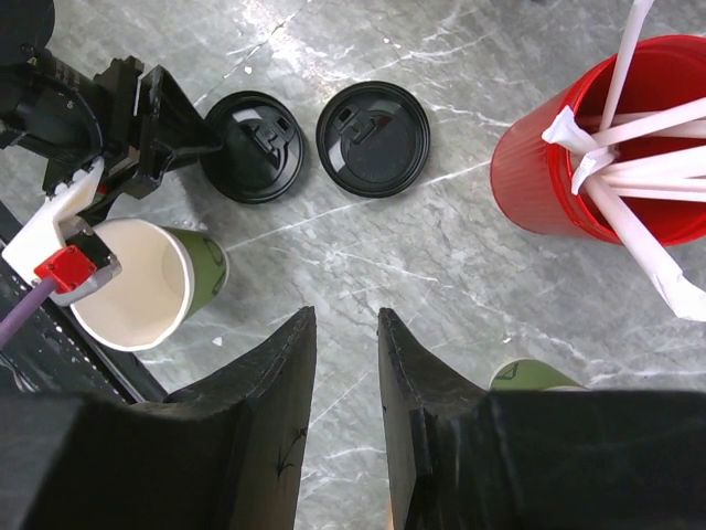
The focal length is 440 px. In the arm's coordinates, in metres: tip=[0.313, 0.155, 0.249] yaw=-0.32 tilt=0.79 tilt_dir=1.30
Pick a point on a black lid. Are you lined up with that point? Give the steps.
Black lid: pixel (259, 149)
Where the gripper would land if lowered straight down: (372, 258)
Error right in the picture ≈ -0.097 m
Error up in the picture ≈ 0.095 m
Picture right, in the arm's axes = (cos(yaw), sin(yaw)) = (cos(-0.32), sin(-0.32)) = (0.949, -0.315)
Picture up, in the arm's axes = (-sin(yaw), cos(yaw)) = (0.315, 0.949)
Move = error right · picture right + error up · picture up = -0.097 · (0.949, -0.315) + 0.095 · (0.315, 0.949) = (-0.062, 0.121) m
New position = tip + move = (0.313, 0.155) + (-0.062, 0.121) = (0.251, 0.276) m
Distance to move = √((-0.062)² + 0.121²) = 0.136 m
Lined up (within 0.02 m)? 0.136 ≥ 0.02, so no
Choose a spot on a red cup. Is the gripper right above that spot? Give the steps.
Red cup: pixel (552, 178)
Where the gripper would land if lowered straight down: (372, 258)
Error right in the picture ≈ 0.106 m
Error up in the picture ≈ 0.056 m
Picture right, in the arm's axes = (cos(yaw), sin(yaw)) = (cos(-0.32), sin(-0.32)) = (0.949, -0.315)
Picture up, in the arm's axes = (-sin(yaw), cos(yaw)) = (0.315, 0.949)
Move = error right · picture right + error up · picture up = 0.106 · (0.949, -0.315) + 0.056 · (0.315, 0.949) = (0.118, 0.020) m
New position = tip + move = (0.313, 0.155) + (0.118, 0.020) = (0.431, 0.175) m
Distance to move = √(0.118² + 0.020²) = 0.120 m
Lined up (within 0.02 m)? 0.120 ≥ 0.02, so no
